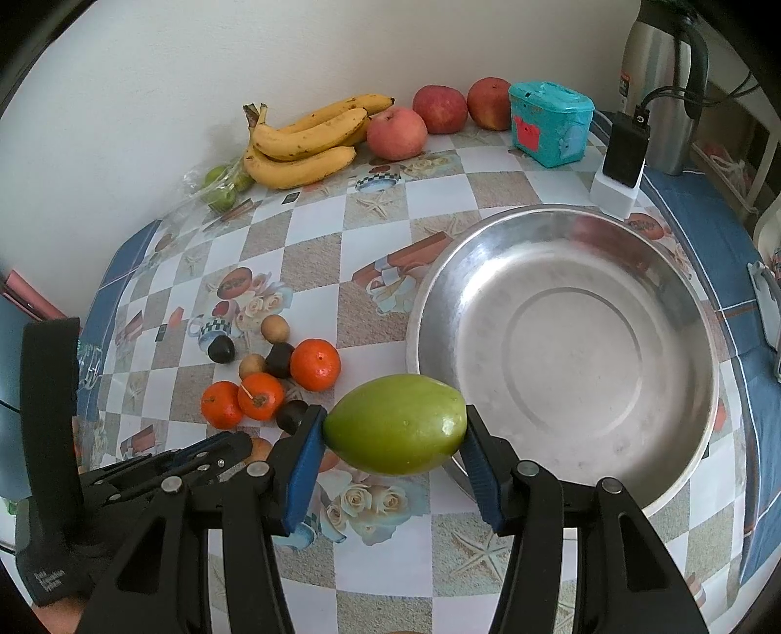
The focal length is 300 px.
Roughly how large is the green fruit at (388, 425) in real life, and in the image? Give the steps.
Actual span ~ 5.2 cm
Opposite edges: (323, 433), (467, 417)
Apparent span = sqrt((467 - 323)**2 + (433 - 417)**2) = 145 px
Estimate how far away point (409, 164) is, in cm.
30.9
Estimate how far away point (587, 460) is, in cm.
15.0
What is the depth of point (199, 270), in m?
0.33
